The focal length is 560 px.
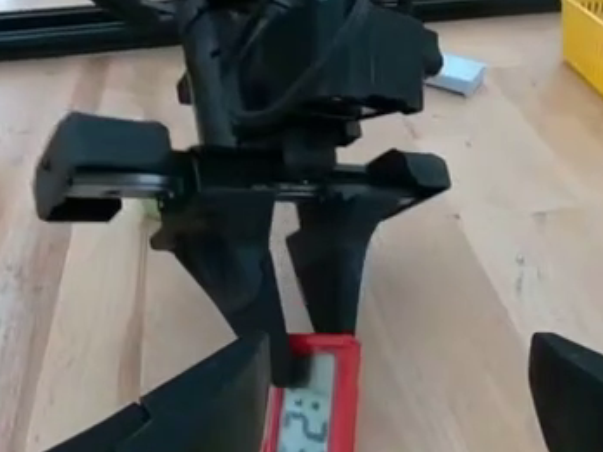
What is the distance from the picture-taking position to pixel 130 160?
186 mm

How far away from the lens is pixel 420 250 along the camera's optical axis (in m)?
0.33

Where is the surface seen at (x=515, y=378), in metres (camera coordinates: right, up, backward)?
(0.102, -0.072, -0.254)

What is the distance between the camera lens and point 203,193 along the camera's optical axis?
20.3 centimetres

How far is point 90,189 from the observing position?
186 mm

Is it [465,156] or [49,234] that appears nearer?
[49,234]

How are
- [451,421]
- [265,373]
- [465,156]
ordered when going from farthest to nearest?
[465,156] → [451,421] → [265,373]

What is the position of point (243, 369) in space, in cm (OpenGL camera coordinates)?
(-0.9, -2.2, -8.7)

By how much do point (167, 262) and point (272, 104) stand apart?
150 mm

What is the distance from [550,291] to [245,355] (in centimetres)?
24.9

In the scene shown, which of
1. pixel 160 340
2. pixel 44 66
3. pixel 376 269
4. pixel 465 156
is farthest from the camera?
pixel 44 66

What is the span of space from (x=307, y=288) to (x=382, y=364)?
53mm

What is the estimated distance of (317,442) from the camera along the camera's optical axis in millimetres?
210

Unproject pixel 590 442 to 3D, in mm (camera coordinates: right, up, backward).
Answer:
(43, -33, -79)

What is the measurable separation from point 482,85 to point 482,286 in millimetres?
237

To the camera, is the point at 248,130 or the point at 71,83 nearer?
the point at 248,130

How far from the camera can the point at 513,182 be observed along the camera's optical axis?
370 millimetres

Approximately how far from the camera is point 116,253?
1.110 feet

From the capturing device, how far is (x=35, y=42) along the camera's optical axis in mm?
548

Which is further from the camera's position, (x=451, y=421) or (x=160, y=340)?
(x=160, y=340)

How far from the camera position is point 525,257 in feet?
1.03

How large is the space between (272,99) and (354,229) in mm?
66

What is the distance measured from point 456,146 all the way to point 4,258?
305 millimetres
